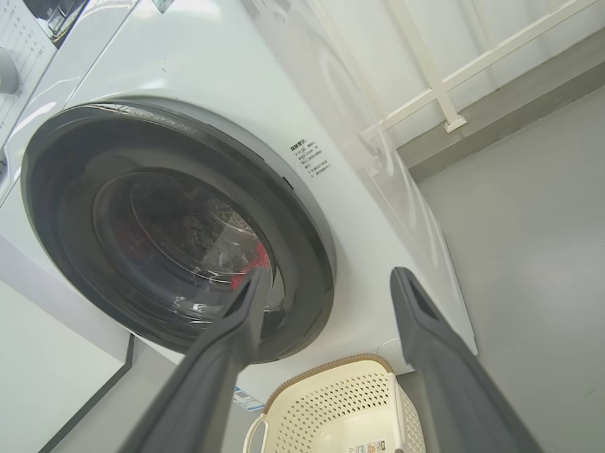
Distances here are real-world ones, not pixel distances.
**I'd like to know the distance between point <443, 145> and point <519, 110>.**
Around 261 mm.

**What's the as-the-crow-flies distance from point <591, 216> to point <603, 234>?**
Around 63 mm.

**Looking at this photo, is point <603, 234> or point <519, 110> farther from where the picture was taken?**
Point <519, 110>.

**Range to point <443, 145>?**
Around 1166 mm.

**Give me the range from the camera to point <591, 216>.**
Around 615 mm.

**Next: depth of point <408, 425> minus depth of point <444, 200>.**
Around -579 mm.

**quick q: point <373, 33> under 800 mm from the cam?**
No.

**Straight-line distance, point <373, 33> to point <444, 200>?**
Around 686 mm.

